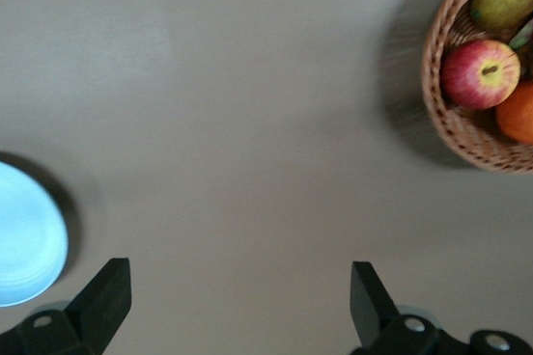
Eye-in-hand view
> How far is the basket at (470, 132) from my fingertips in millimeters? No need to be exact.
360 millimetres
> What horizontal-and-vertical displacement aligns the gripper with the apple in millimeters? No need to be exact.
Right by 223 millimetres, then up by 112 millimetres
> Please find the distance between the blue plate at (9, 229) and the gripper's fingertips. Use millimeters. No need to be exact.
437 millimetres
> What is the depth gap between the gripper fingertips and the apple, along the approach direction only in millimeters? No need to be exact.
212 millimetres
